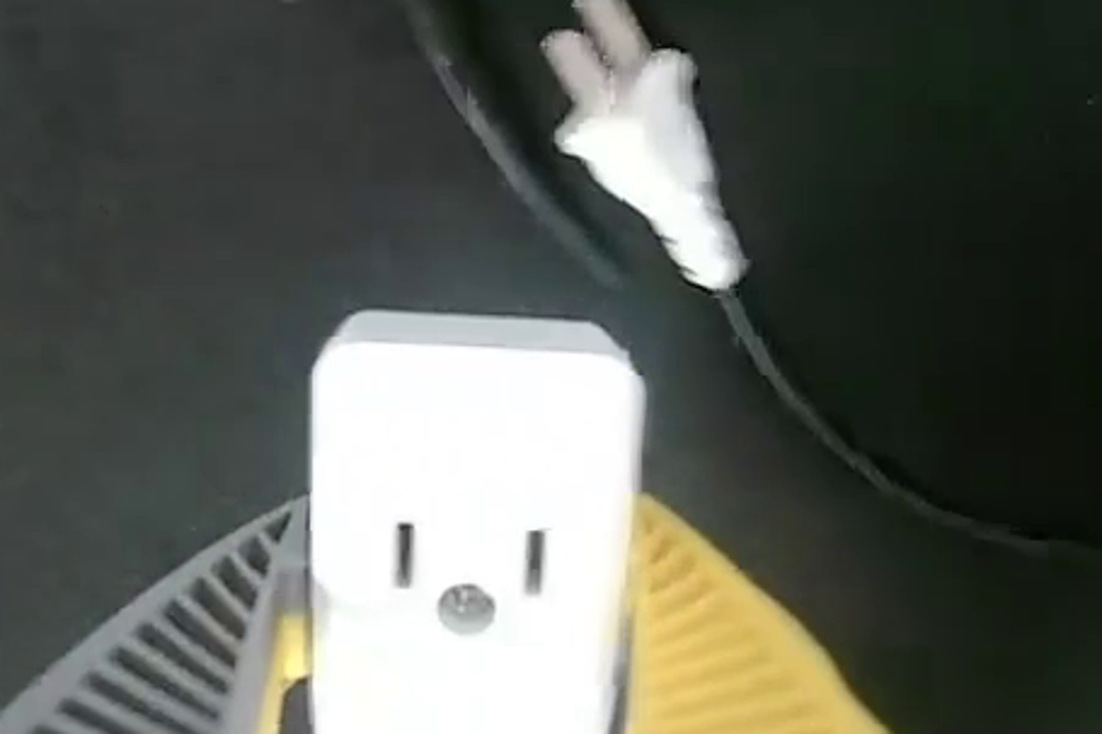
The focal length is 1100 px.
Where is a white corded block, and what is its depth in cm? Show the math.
Pixel: (473, 442)
Opposite edges: (313, 590), (623, 604)
Span in pixels = √((623 − 313)² + (604 − 590)²) = 310 px
Real span ≈ 3.3 cm
Depth = focal length × real span ÷ span in pixels = 1100 × 3.3 ÷ 310 = 11.7 cm
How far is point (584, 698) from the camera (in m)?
0.119
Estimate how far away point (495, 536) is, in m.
0.115
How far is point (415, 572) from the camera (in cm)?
11.7
